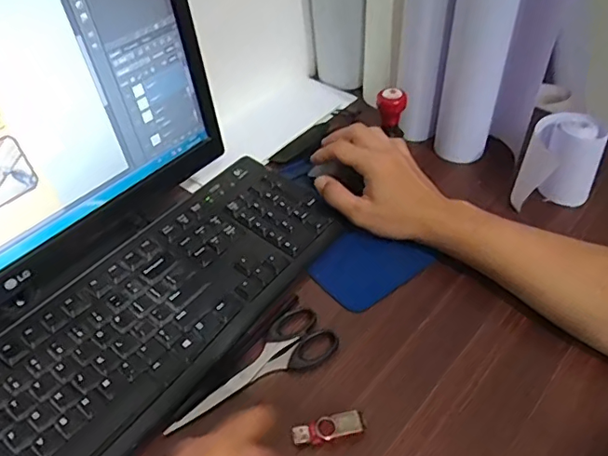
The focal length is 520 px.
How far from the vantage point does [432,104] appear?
0.616 m

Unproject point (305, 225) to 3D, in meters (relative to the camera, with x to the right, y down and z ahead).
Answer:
(0.002, -0.002, 0.528)

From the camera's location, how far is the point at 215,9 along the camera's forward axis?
738 mm

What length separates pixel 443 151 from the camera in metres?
0.654

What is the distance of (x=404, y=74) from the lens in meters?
0.623

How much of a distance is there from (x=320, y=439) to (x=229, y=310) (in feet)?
0.452

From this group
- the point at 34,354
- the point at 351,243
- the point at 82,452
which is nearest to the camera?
the point at 82,452

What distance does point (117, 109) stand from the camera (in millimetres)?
420

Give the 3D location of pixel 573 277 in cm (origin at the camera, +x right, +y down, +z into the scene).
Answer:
(22.2, 4.1, 42.2)

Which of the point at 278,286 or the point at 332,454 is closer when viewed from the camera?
the point at 332,454

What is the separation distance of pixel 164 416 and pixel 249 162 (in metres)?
0.292

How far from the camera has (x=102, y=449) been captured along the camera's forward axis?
38.0 cm

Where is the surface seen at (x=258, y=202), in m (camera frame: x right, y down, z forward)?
(-0.047, -0.026, 0.543)

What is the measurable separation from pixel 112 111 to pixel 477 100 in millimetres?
393

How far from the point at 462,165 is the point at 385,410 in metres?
0.367

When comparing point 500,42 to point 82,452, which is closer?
point 82,452

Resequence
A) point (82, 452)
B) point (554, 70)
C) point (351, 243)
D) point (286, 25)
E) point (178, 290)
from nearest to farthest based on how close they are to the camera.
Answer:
point (82, 452)
point (178, 290)
point (351, 243)
point (286, 25)
point (554, 70)

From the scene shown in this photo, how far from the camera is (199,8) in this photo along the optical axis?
0.740 m

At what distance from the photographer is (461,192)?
639mm

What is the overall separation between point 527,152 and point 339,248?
0.216m

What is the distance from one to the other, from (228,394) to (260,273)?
116 mm

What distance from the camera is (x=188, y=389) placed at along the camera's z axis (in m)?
0.416

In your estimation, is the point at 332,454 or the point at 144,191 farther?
the point at 144,191
